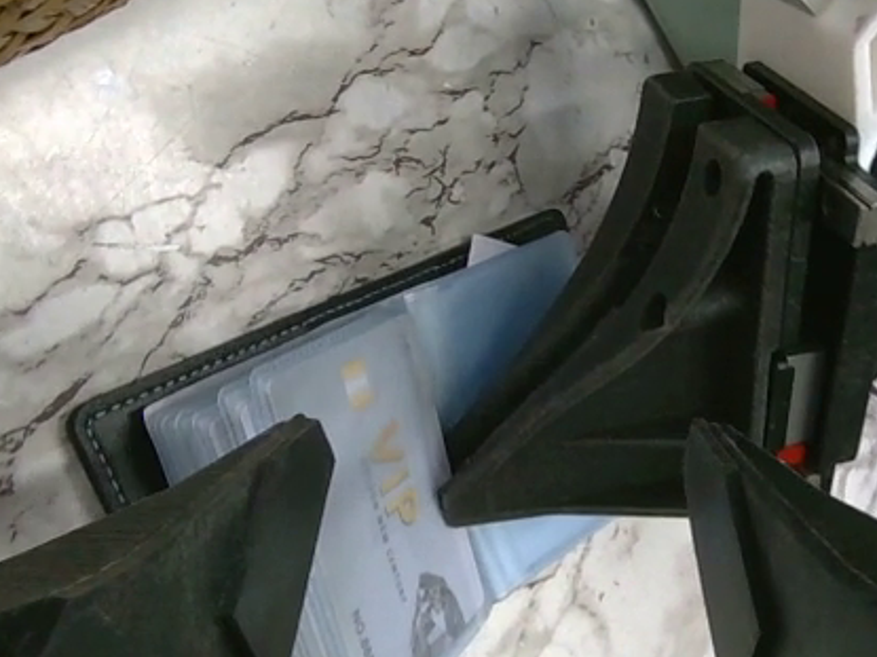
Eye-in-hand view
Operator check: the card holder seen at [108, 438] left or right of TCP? left
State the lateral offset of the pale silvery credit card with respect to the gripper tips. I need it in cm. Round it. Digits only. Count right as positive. -3
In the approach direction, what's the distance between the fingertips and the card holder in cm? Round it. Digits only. 1
